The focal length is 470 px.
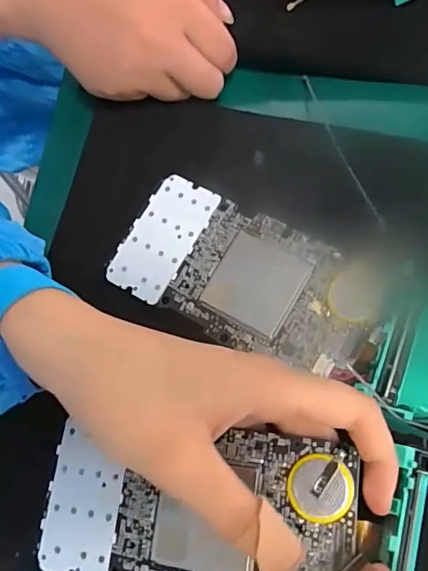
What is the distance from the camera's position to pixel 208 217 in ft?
0.80

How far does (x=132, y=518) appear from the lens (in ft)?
0.63

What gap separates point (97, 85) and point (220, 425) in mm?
189

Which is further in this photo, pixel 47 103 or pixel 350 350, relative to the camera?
pixel 47 103

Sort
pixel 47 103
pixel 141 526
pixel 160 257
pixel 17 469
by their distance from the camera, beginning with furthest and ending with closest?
pixel 47 103, pixel 17 469, pixel 160 257, pixel 141 526

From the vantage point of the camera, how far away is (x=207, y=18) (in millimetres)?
247

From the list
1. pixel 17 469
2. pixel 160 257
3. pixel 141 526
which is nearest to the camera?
pixel 141 526

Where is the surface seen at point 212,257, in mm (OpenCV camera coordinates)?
(1, -12, 235)

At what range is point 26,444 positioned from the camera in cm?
27.5

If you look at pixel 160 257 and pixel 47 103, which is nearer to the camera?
pixel 160 257

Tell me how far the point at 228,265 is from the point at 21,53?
0.33m

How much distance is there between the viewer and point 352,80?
289 millimetres

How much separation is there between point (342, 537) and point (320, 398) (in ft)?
0.17

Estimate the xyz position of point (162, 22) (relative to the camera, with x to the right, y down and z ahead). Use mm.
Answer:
(-23, -122, 230)

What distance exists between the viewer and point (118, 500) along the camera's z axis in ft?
0.64

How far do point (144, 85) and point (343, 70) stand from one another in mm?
120

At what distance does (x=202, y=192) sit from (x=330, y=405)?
0.13 m

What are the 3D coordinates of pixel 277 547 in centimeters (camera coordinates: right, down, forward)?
(2.1, 8.3, 14.4)

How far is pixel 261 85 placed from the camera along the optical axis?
295 millimetres

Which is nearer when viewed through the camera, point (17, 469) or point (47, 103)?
point (17, 469)

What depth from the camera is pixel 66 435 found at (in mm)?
213

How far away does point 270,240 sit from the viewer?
23.2 cm

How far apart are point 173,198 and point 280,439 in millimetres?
134
